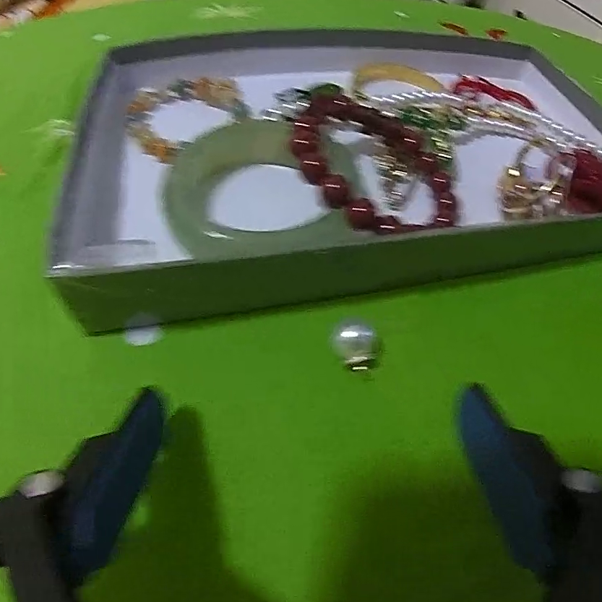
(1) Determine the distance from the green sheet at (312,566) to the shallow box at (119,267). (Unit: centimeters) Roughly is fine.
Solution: 10cm
